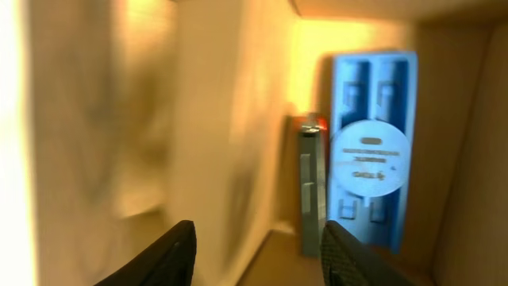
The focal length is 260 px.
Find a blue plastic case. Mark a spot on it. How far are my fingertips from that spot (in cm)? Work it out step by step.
Where the fingertips would meet: pixel (253, 235), depth ≈ 9.5 cm
Blue plastic case: pixel (375, 76), depth ≈ 17.6 cm
Forward = object depth − fingertip depth = 17.6 − 9.5 = 8.1 cm
Right of the fingertips ≈ 8.2 cm
Down from the fingertips ≈ -8.0 cm
Straight-line distance = √(forward² + right² + down²) = √(8.1² + 8.2² + (-8.0)²) = 14.0 cm
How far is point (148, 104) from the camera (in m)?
0.23
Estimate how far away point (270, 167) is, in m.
0.21
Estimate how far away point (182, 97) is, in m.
0.20
